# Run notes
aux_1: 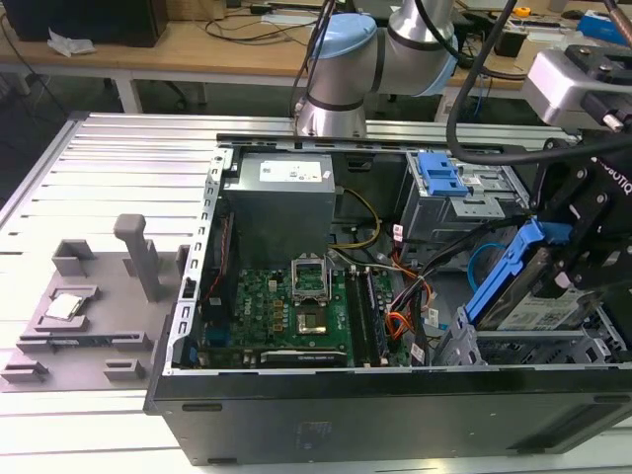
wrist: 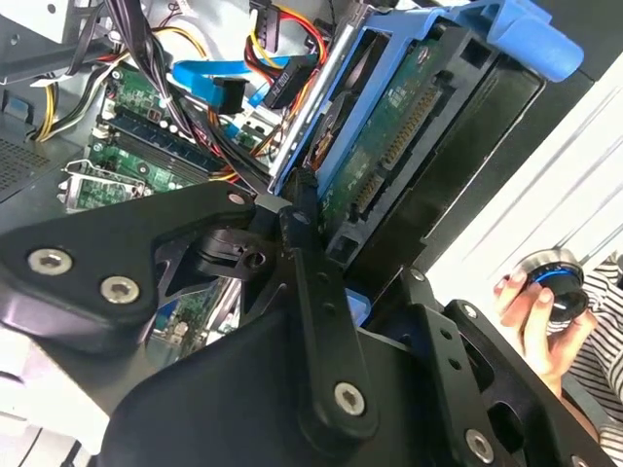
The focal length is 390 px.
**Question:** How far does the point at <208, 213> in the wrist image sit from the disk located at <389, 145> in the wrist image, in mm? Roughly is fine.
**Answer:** Roughly 53 mm.

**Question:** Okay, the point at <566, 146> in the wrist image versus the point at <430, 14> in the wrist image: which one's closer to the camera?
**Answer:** The point at <430, 14> in the wrist image.

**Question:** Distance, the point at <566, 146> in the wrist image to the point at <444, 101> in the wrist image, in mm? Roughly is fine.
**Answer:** Roughly 339 mm.

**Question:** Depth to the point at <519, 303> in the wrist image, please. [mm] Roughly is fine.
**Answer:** Roughly 404 mm.

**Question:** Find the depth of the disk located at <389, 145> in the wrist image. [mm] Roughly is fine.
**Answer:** Roughly 109 mm.

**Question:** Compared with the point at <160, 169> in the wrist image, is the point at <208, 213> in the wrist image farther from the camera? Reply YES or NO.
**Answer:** NO.

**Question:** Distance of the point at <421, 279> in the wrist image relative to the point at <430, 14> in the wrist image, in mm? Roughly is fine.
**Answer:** Roughly 77 mm.

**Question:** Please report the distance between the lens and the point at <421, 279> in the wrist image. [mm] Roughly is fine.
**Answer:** Roughly 120 mm.

